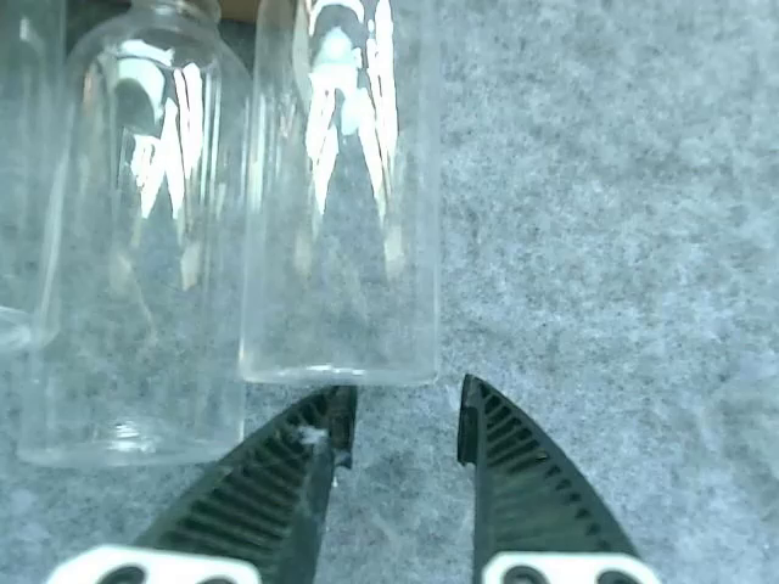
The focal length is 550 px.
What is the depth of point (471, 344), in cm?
13.8
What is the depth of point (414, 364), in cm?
13.7
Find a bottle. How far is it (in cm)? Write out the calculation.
Position in the image: (136, 383)
Opposite edges: (48, 231), (243, 235)
Apparent size = sqrt((243 - 48)^2 + (235 - 231)^2) = 195 px
Real size ≈ 4.9 cm
Depth = focal length * real size / apparent size = 550 * 4.9 / 195 = 13.8 cm
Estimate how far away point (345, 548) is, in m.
0.13
